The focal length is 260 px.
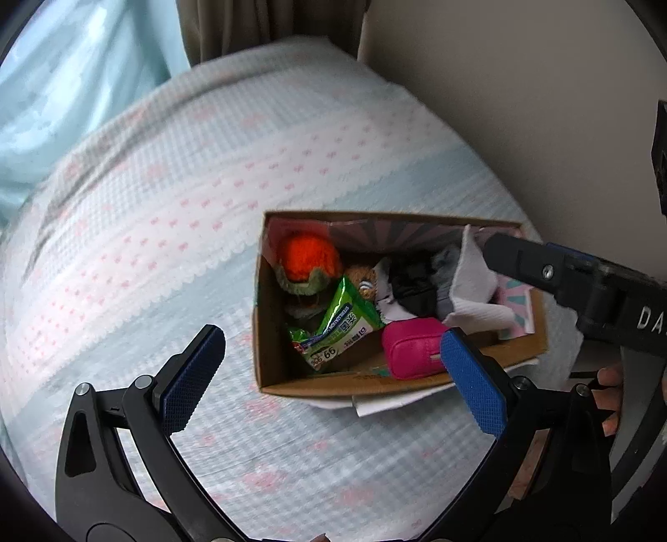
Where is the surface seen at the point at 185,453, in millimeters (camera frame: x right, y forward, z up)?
(-201, 225, -266)

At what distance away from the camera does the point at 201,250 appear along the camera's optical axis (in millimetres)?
331

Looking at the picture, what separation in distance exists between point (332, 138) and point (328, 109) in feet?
0.288

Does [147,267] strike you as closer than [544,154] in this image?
Yes

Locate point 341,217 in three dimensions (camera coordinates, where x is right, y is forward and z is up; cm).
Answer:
(0.7, 25.6, 3.9)

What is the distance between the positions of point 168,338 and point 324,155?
0.366m

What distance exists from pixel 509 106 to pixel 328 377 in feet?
2.091

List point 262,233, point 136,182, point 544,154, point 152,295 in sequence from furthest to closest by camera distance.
point 544,154 > point 136,182 > point 152,295 > point 262,233

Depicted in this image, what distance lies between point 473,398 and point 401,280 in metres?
0.212

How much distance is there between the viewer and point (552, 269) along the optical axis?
0.256 ft

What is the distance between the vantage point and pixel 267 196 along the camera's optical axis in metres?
0.366

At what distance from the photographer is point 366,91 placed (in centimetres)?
47.9

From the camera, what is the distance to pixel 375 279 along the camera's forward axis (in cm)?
29.4

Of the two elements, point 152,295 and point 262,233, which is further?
point 152,295

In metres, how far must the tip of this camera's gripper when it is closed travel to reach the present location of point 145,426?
0.101

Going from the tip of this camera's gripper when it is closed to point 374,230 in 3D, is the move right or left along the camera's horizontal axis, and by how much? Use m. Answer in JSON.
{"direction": "right", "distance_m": 0.045}

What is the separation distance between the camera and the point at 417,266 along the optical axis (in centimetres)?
28.7

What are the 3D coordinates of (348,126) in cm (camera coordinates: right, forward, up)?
(2.5, 42.9, 23.8)

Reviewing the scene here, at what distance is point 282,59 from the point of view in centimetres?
47.5

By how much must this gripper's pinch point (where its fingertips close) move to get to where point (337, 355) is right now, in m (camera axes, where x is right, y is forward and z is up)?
(0.003, 0.131, -0.070)

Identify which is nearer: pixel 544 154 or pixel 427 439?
pixel 427 439

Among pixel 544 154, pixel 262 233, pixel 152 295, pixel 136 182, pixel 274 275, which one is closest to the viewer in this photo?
pixel 262 233

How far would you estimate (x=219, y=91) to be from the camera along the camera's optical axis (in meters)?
0.434

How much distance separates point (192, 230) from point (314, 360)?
25.6 centimetres

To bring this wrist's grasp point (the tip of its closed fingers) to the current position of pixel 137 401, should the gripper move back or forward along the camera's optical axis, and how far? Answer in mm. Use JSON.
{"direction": "back", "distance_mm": 77}

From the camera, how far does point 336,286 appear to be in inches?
10.89

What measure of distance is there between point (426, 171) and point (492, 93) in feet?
1.034
